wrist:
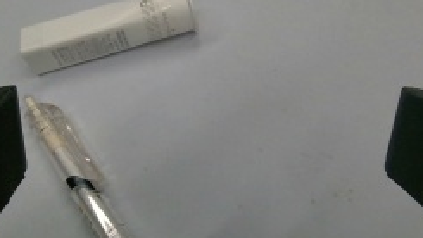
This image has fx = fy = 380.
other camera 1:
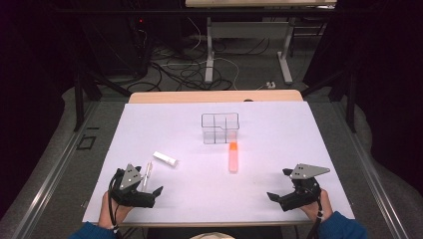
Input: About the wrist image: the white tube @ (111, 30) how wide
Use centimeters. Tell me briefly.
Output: 2.5 cm or so.
